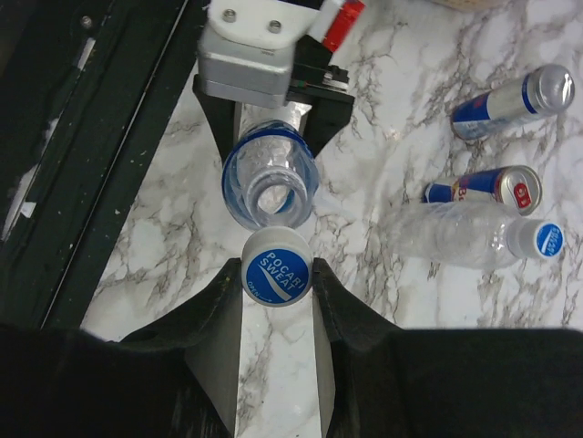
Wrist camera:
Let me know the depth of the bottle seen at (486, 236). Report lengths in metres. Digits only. 0.293
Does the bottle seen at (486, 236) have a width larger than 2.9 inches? no
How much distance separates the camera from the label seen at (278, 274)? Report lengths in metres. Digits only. 0.141
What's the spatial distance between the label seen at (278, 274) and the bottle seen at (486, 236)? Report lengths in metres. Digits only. 0.225
